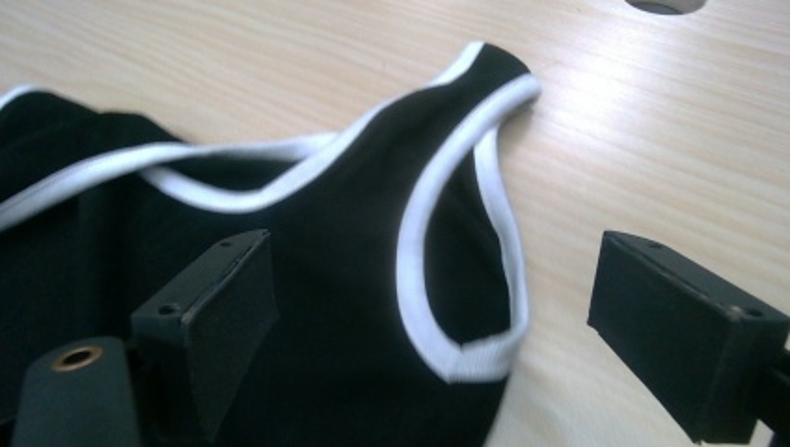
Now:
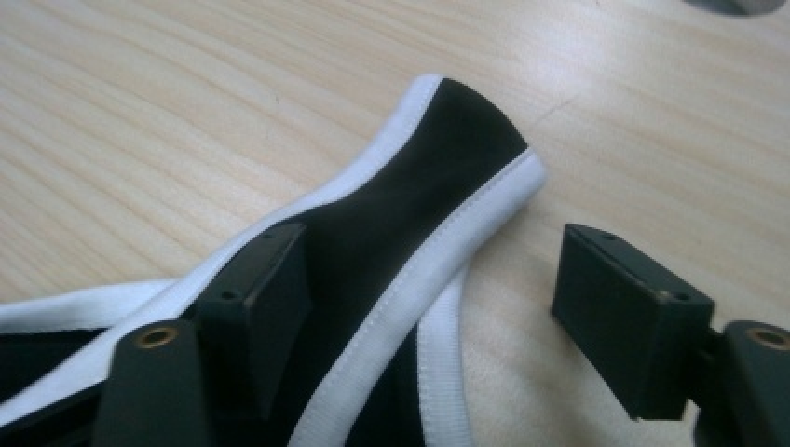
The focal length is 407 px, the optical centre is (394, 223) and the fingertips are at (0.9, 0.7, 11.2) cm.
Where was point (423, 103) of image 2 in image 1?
[473, 56]
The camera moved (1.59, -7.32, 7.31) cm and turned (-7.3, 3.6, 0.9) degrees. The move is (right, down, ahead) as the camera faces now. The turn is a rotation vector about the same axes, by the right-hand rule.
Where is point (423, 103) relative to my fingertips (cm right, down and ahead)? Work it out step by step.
Same point in image 1: (473, 56)
Lens distortion: small
Corrected for the turn = (473, 56) rotated by (7.3, -3.6, -0.9) degrees = (448, -7)
Parallax in y = -7 - 103 = -110 px
Pixels from centre = -7 - 223 = -230 px
Depth = (focal length · move down - pixels from centre · move ahead) / parallax = (407 · (-7.32) - (-230) · 7.31) / (-110) = (-2979.24 - (-1681.3)) / (-110) = -1297.94 / (-110) = 11.8 cm
Right of the camera = (x - centre x) · depth / focal length = (423 - 394) · 11.8 / 407 = 0.8 cm
Down from the camera = (y - centre y) · depth / focal length = (103 - 223) · 11.8 / 407 = -3.5 cm
Offset = (right, down, depth) - fingertips = (0.8, -3.5, 11.8) - (0.9, 0.7, 11.2) = (-0.1, -4.2, 0.6) cm
Is that point where the fingertips would close? no
